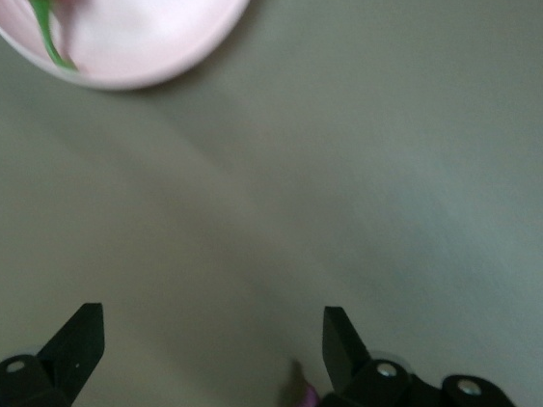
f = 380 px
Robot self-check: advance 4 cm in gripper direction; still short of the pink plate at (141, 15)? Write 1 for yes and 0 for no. 1
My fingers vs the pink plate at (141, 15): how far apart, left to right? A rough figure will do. About 5 cm left.
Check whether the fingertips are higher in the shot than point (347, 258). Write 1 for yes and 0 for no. 0.
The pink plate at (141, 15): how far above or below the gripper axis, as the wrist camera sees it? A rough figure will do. Around 17 cm up, I think.
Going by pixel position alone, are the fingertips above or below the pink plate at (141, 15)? The fingertips appear below the pink plate at (141, 15) in the image.
